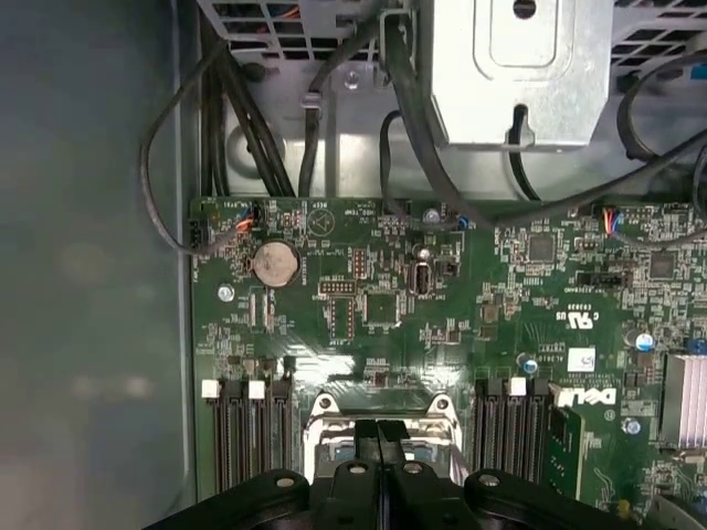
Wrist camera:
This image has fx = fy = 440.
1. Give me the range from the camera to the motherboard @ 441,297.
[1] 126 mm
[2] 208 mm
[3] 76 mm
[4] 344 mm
[2]
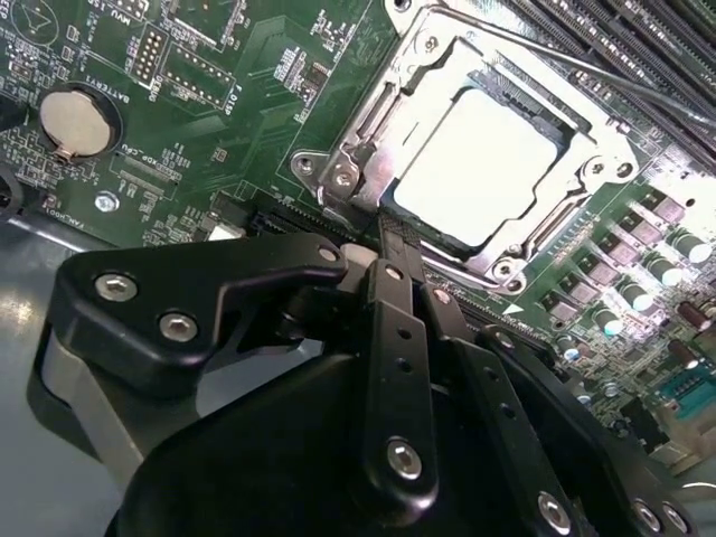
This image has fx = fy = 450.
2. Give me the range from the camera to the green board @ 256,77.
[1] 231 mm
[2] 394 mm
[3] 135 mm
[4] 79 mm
[3]
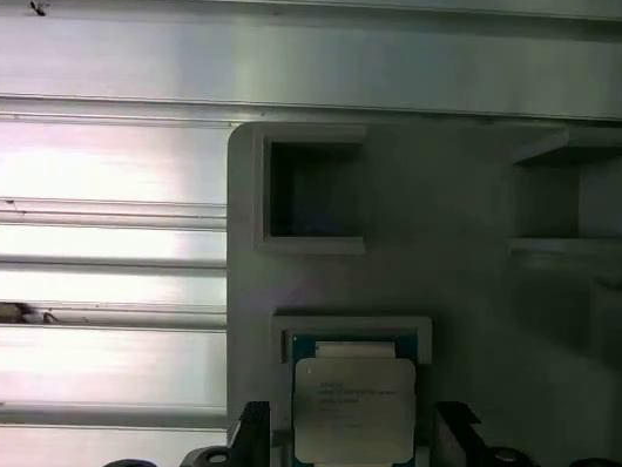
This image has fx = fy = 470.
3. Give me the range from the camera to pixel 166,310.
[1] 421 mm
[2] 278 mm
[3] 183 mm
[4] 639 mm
[3]
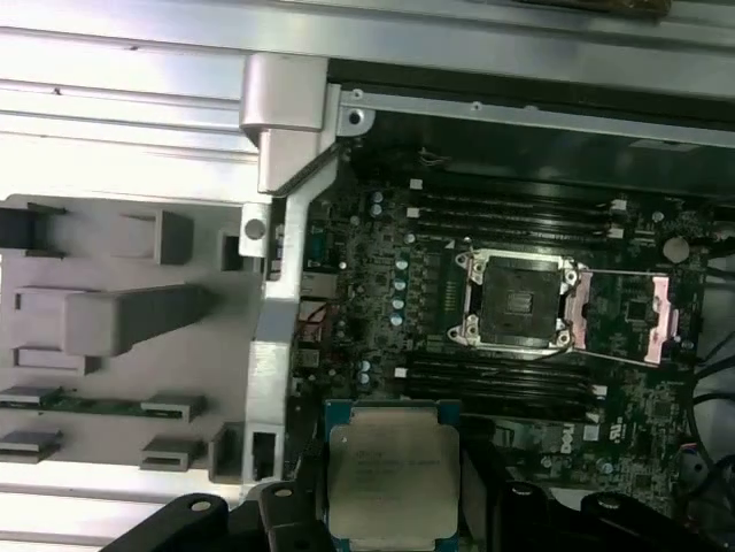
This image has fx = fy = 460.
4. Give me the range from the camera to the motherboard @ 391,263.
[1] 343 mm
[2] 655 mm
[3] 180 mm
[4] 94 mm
[1]
